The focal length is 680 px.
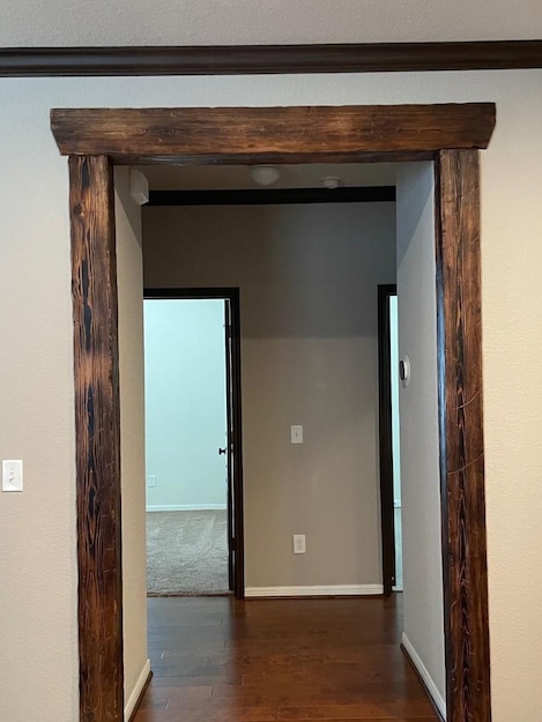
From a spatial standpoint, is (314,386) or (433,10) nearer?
(433,10)

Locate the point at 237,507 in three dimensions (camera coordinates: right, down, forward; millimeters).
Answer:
(-214, 942, 4315)

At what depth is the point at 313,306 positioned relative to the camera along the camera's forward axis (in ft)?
14.4

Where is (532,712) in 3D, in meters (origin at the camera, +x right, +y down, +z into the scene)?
(0.96, 1.29, 2.44)

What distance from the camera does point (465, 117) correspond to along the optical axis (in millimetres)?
2484

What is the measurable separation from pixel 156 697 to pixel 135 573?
551mm

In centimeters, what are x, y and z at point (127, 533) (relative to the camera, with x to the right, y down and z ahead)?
(-59, 70, 276)

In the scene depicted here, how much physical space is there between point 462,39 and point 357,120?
0.45 metres

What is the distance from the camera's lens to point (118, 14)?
223 centimetres

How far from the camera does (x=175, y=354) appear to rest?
7.42 metres

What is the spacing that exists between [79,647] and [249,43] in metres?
2.27

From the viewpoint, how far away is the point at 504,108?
2.51 m

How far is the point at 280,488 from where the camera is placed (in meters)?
4.35

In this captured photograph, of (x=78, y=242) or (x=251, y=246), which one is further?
(x=251, y=246)

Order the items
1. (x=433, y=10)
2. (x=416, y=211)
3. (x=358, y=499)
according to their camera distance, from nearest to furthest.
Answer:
(x=433, y=10) → (x=416, y=211) → (x=358, y=499)

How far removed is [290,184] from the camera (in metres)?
4.21

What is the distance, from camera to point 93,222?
8.17ft

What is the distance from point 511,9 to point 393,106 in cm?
49

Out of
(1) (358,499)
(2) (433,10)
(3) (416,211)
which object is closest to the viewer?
(2) (433,10)

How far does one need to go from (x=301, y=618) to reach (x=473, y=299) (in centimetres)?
231

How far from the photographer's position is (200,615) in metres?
4.00

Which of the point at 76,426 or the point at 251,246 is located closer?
the point at 76,426

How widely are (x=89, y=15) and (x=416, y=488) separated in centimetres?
228
